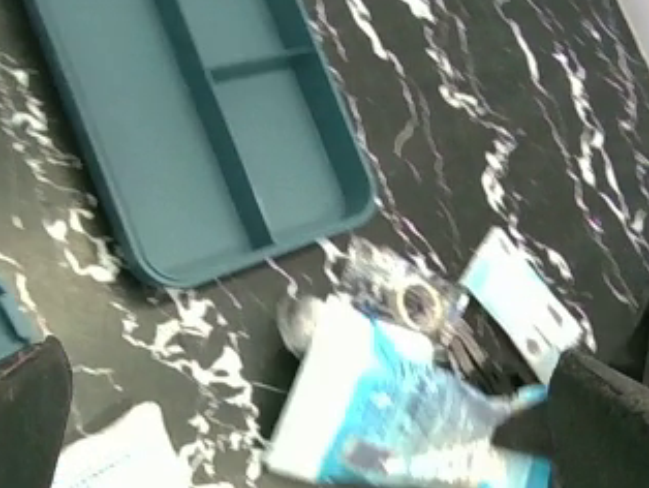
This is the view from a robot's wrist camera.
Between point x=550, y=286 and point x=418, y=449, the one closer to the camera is point x=418, y=449.
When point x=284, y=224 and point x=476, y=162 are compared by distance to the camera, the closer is point x=284, y=224.
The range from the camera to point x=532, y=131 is 609 millimeters.
